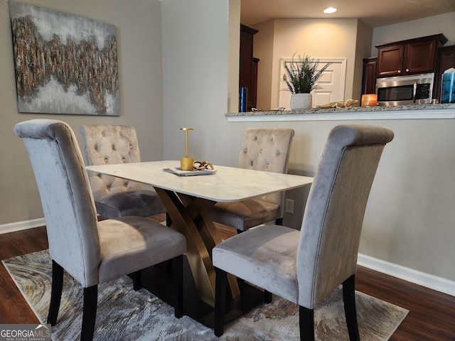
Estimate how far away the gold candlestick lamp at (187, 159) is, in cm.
169.2
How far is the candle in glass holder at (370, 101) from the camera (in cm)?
220.1
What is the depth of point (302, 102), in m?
2.273
